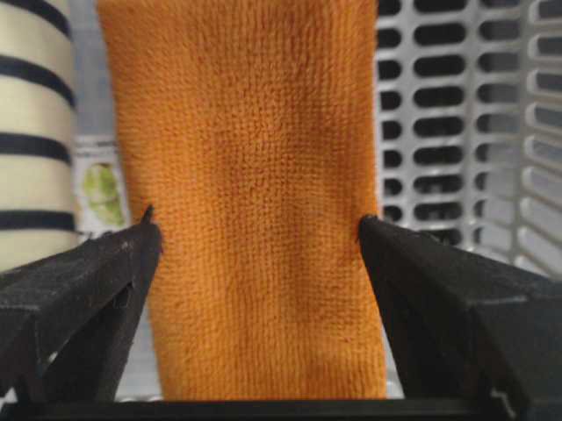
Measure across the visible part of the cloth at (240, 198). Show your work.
True size ≈ 7.4 cm
Edge pixels: (131, 202), (374, 195)
Size in the image = √((374 − 131)² + (202 − 195)²) = 243 px
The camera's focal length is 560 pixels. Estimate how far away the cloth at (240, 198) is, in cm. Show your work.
Distance = focal length × true size ÷ size in the image = 560 × 7.4 ÷ 243 = 17.1 cm
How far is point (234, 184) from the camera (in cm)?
17.1
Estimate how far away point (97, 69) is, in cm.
17.8
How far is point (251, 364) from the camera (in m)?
0.167
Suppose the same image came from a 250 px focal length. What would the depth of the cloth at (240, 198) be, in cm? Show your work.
Distance = focal length × true size ÷ size in the image = 250 × 7.4 ÷ 243 = 7.6 cm
